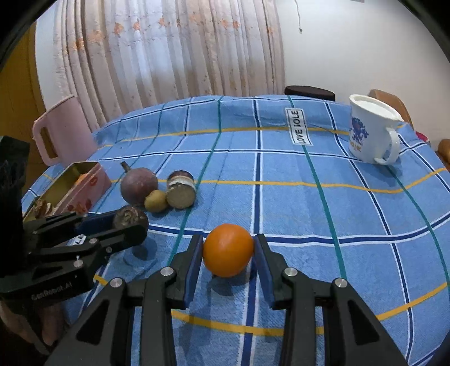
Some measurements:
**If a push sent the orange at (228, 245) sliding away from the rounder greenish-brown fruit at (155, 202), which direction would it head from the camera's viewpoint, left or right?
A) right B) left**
A) right

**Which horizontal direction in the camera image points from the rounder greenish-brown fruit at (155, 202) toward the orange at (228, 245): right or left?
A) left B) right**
B) right

